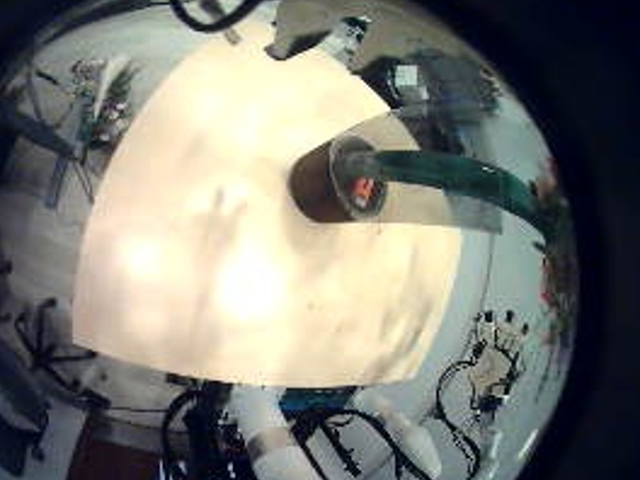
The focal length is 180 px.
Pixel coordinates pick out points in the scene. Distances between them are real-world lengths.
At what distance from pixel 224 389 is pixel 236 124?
1.726 feet

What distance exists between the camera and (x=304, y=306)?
30.9 centimetres

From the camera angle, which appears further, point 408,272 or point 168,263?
point 408,272

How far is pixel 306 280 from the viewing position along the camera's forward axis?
1.017ft

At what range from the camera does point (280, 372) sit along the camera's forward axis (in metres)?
0.28

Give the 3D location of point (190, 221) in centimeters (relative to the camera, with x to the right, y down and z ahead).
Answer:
(-16.3, -3.2, 19.8)

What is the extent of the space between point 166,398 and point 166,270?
1367mm

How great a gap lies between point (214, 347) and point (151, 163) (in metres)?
0.29

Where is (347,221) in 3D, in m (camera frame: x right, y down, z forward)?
(0.040, -0.026, 0.272)

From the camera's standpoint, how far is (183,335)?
7.19 inches

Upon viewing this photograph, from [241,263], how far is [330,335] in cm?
24.6

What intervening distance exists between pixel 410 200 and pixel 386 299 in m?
0.35

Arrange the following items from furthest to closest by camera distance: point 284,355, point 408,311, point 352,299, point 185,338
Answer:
point 408,311, point 352,299, point 284,355, point 185,338

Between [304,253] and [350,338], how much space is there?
24.1 cm

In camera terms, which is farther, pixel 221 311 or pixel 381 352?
pixel 381 352

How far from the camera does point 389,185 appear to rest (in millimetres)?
172

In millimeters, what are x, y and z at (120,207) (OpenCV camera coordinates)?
(-238, -62, 139)

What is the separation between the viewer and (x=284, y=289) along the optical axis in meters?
0.28

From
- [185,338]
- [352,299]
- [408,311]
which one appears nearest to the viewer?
[185,338]

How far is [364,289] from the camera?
0.41m

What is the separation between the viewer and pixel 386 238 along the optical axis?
1.447ft

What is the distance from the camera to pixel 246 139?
246 millimetres

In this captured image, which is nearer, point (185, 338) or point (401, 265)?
point (185, 338)
